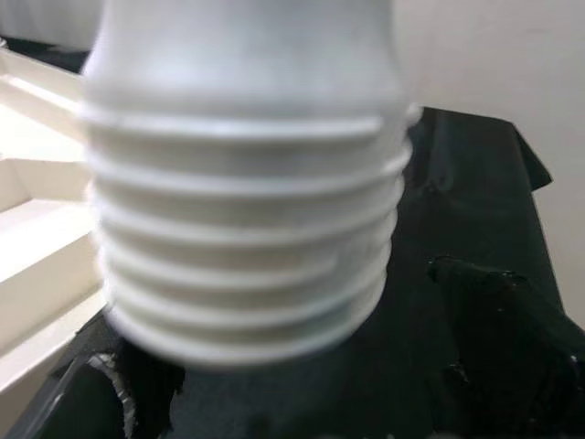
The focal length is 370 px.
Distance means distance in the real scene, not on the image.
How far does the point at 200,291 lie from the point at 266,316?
0.012m

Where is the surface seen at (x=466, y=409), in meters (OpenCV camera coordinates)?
(0.038, 0.041, 0.080)

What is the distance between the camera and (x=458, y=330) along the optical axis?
0.087m

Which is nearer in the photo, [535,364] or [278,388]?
[535,364]

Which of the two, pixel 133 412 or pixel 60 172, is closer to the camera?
pixel 133 412

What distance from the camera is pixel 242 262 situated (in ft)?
0.190

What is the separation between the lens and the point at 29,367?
127 mm

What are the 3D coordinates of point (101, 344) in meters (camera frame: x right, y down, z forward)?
(-0.031, 0.020, 0.060)

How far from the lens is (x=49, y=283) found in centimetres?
15.1

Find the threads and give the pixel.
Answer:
(241, 238)

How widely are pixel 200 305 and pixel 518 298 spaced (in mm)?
58

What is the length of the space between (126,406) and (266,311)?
0.092 ft

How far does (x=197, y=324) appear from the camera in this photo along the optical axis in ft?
0.206

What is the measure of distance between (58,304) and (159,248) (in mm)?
126

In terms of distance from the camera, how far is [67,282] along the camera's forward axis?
157mm

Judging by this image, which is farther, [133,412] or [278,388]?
[278,388]

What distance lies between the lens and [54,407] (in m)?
0.053

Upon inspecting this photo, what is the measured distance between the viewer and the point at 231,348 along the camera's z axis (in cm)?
6.3
